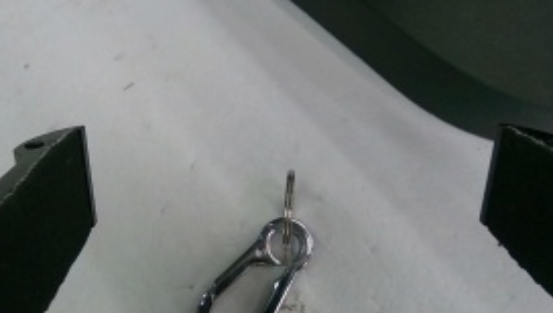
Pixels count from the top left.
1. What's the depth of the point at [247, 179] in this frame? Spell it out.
sixteen centimetres
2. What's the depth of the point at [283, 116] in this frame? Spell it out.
seventeen centimetres
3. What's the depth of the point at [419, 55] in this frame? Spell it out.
fifteen centimetres
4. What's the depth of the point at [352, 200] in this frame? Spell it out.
sixteen centimetres
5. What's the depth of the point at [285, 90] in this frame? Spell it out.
seventeen centimetres
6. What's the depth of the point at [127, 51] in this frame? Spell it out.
eighteen centimetres
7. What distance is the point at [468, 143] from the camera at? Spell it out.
seventeen centimetres
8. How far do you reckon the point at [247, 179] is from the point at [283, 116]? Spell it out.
three centimetres
